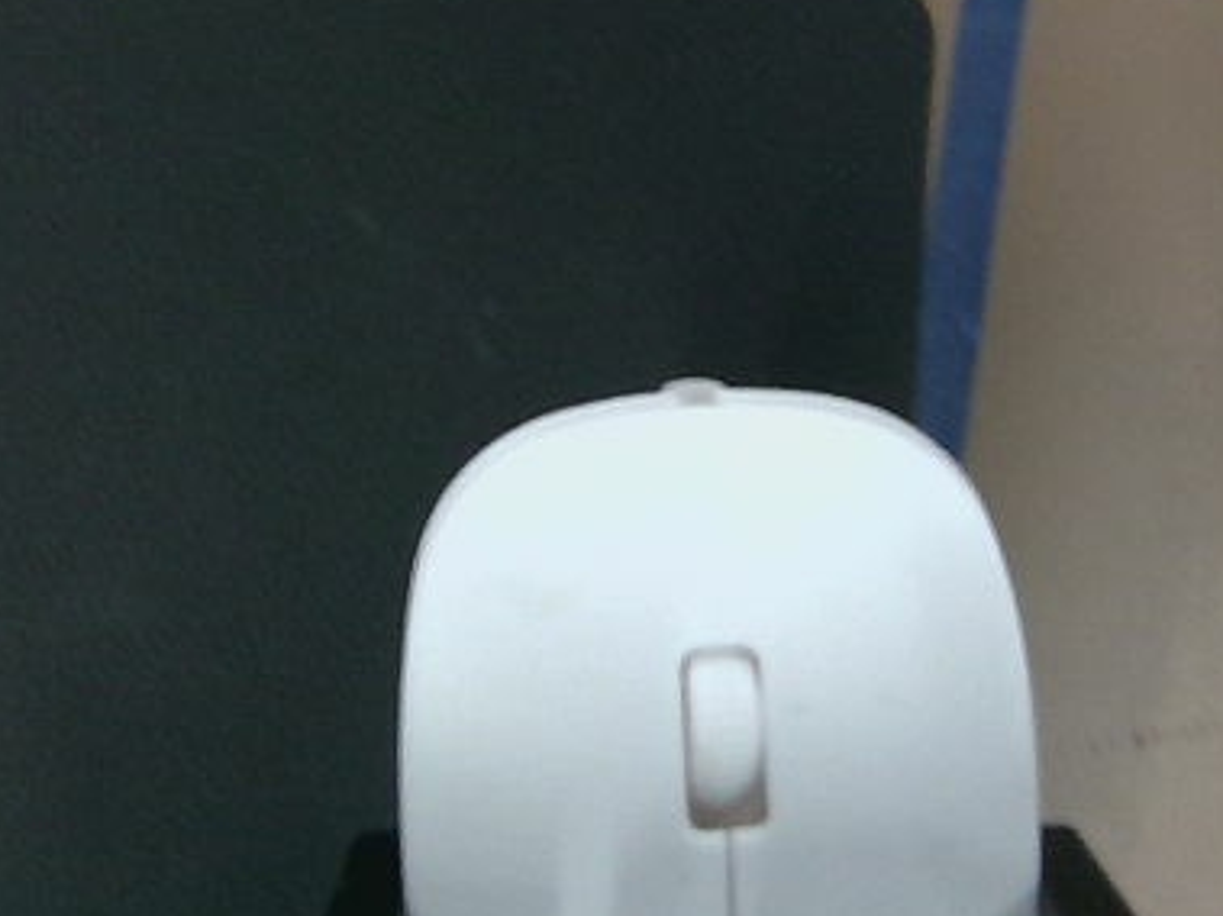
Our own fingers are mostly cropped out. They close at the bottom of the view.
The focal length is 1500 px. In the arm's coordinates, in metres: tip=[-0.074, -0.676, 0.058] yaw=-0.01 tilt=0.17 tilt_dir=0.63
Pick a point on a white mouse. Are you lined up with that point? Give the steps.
White mouse: pixel (721, 788)
Going straight down, the gripper lands at: (710, 904)
Offset right in the image ~ -0.004 m
Offset up in the image ~ 0.021 m
Image right, in the arm's axes = (cos(yaw), sin(yaw)) = (cos(-0.01), sin(-0.01)) = (1.000, -0.010)
Image up, in the arm's axes = (-sin(yaw), cos(yaw)) = (0.010, 1.000)
Move = offset right * image right + offset up * image up = -0.004 * (1.000, -0.010) + 0.021 * (0.010, 1.000) = (-0.004, 0.021) m
Target = tip + move = (-0.074, -0.676) + (-0.004, 0.021) = (-0.078, -0.655) m
Distance to move = sqrt((-0.004)**2 + 0.021**2) = 0.021 m
Lined up (within 0.02 m)? 0.021 >= 0.02, so no
